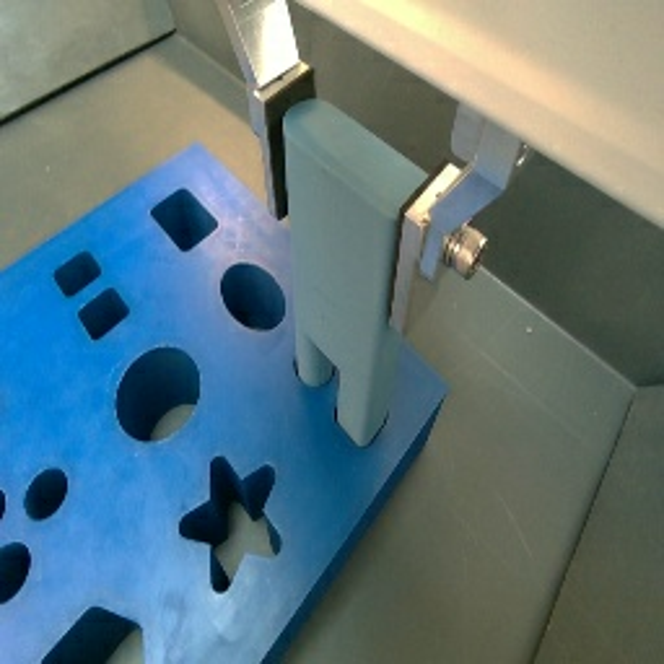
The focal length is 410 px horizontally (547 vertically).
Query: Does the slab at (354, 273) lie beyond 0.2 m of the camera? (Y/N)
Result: N.
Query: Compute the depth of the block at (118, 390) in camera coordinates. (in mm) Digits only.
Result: 216
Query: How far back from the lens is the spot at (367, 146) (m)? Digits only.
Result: 0.124
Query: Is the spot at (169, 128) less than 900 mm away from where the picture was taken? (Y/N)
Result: Y.
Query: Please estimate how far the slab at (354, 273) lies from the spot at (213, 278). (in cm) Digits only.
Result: 14.1
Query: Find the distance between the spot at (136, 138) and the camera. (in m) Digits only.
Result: 0.395
